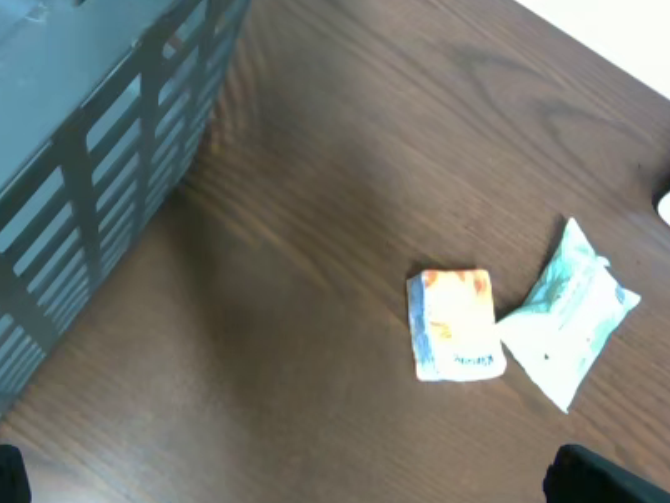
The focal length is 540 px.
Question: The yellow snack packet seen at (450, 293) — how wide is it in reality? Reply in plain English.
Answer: I'd estimate 0.057 m.

